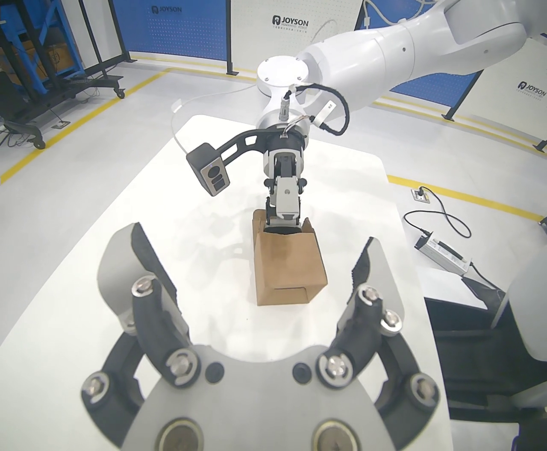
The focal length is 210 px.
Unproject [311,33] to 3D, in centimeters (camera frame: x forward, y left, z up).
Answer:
(214.8, -55.7, 217.8)

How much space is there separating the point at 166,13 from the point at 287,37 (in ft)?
4.914

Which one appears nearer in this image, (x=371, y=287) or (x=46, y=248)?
(x=371, y=287)

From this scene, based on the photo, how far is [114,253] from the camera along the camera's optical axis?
0.271 feet

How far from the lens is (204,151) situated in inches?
9.39

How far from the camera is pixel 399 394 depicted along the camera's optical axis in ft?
0.202

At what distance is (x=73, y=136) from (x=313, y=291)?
2177mm

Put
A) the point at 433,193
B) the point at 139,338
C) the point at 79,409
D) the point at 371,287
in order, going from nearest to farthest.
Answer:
the point at 139,338 < the point at 371,287 < the point at 79,409 < the point at 433,193

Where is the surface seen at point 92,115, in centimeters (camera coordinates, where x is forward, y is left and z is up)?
(175.2, 154.0, 103.8)

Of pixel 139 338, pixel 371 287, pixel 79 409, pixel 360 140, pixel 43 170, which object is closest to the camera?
pixel 139 338

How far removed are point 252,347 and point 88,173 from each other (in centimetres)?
162.0

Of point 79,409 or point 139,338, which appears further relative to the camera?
point 79,409

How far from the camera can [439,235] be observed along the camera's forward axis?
49.02 inches

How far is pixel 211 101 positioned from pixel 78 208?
1.638 metres

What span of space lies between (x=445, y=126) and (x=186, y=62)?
3.431 meters

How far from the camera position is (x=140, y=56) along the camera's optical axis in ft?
8.900

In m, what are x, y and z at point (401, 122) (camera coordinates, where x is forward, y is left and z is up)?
(2.236, -1.589, 1.214)

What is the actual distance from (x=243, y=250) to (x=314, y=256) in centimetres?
13.4

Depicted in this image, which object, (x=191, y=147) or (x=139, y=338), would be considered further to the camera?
(x=191, y=147)

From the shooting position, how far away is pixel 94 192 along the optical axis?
119.9 centimetres

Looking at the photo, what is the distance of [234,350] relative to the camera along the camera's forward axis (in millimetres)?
263

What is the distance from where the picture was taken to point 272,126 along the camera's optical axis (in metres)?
0.268

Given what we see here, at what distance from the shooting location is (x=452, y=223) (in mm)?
1326
